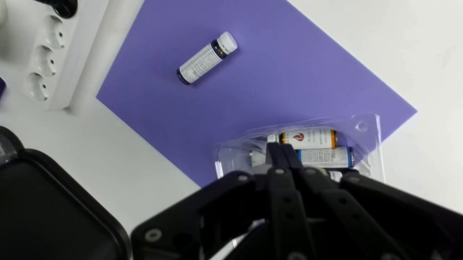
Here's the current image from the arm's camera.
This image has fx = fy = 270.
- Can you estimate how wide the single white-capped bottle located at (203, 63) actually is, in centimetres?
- I'd put it at 2.4 cm.
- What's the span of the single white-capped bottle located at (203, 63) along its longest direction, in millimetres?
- Best guess, 81 mm.
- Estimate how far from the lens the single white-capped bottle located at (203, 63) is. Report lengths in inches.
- Around 12.2 in.
